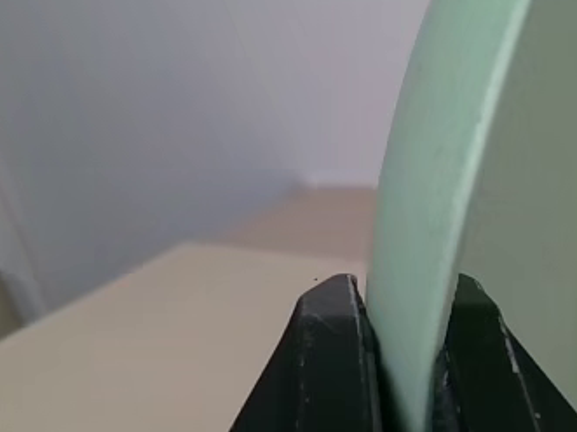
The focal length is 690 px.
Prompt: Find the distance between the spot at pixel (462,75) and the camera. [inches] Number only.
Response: 2.6

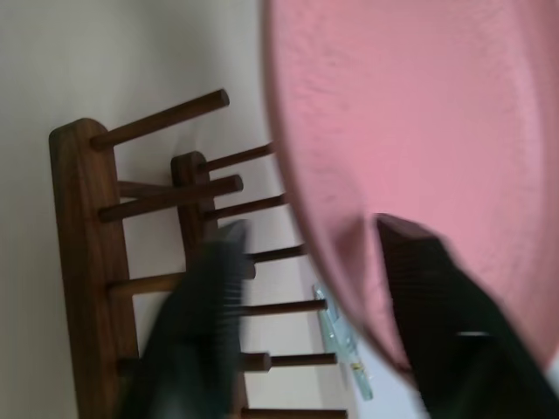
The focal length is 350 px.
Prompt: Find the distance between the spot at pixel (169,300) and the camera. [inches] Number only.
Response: 2.8

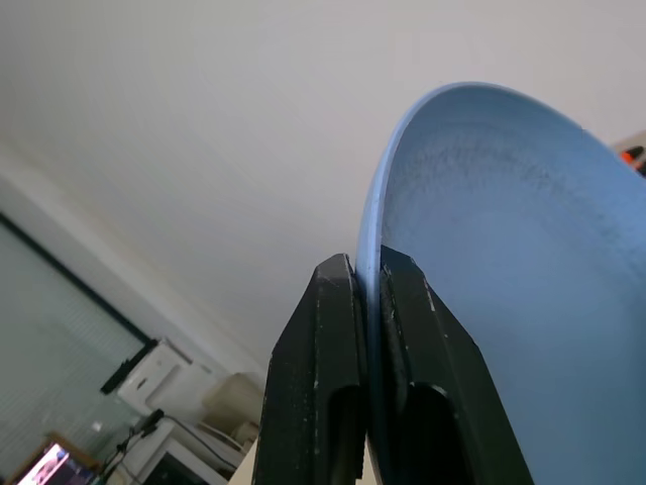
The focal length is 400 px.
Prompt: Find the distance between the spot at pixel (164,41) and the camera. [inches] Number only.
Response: 32.3

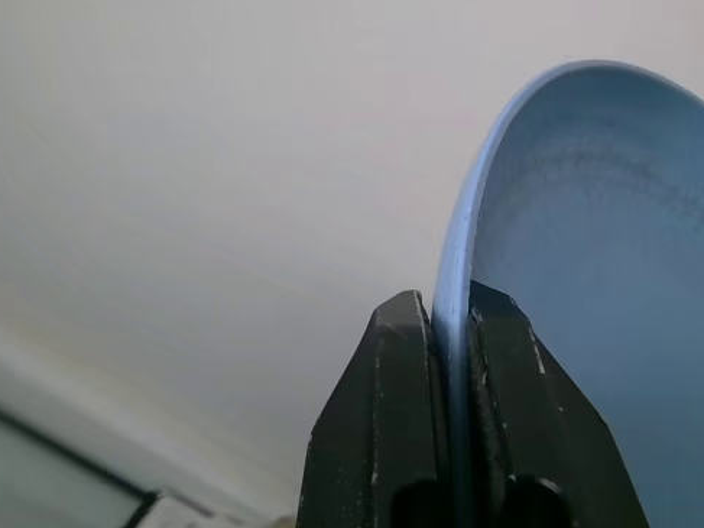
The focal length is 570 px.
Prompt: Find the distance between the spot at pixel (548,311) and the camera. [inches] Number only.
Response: 5.3

